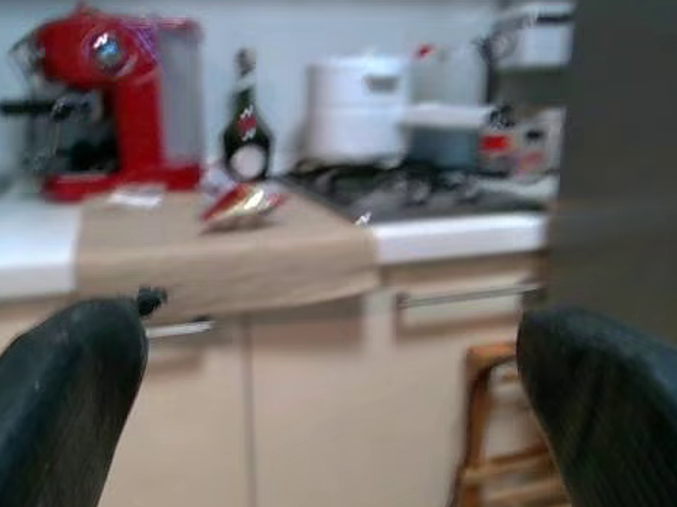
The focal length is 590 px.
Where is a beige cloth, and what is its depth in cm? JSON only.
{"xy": [306, 256], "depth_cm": 65.0}
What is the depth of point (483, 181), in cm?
106.8
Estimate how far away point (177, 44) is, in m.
0.896
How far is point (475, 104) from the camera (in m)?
1.087
